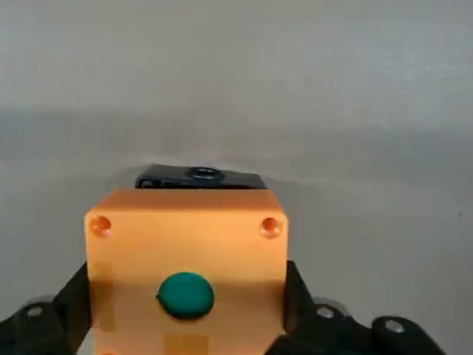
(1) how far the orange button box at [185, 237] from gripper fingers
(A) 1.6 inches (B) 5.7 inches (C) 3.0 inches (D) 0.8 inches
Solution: (A)
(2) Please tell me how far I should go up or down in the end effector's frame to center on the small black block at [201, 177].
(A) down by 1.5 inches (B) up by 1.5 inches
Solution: (B)
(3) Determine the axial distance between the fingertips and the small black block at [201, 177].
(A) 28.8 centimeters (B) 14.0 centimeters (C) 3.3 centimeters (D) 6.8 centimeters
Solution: (C)
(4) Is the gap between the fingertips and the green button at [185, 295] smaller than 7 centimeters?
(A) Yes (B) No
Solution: (A)
